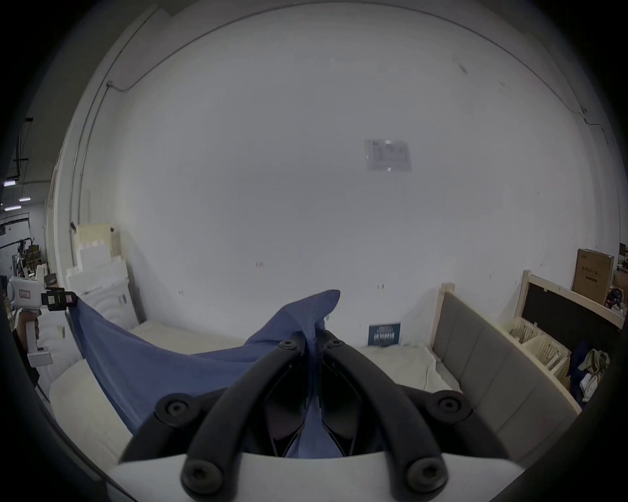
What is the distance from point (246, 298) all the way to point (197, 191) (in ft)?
2.282

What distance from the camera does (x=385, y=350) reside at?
831 mm

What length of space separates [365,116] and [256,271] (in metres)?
0.981

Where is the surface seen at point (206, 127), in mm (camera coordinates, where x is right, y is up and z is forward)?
(-665, 767, 857)

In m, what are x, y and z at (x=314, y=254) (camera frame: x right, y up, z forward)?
(-0.001, -0.016, 0.891)

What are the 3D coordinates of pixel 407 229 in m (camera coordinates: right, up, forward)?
(0.447, 0.103, 0.818)

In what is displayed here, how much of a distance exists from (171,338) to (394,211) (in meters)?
1.510

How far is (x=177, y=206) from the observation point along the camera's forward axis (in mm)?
955

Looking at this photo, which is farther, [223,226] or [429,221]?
[223,226]

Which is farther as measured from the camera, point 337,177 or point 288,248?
point 288,248

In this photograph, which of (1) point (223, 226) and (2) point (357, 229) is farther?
(1) point (223, 226)

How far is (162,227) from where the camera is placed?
0.996 metres

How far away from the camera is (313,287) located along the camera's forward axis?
0.914 metres

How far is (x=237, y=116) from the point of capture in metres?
0.827

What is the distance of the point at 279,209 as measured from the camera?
2.890 feet

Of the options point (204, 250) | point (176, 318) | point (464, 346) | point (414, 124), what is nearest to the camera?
point (464, 346)

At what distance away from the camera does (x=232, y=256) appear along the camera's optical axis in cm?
94.7

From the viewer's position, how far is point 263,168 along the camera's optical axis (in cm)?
85.9

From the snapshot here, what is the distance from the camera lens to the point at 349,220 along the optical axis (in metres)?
0.849

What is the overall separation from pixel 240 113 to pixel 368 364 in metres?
1.214

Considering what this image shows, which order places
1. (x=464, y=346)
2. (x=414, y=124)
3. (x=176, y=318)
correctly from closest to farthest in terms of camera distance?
(x=464, y=346), (x=414, y=124), (x=176, y=318)

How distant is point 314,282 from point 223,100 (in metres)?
1.241

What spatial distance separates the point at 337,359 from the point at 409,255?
0.887 metres
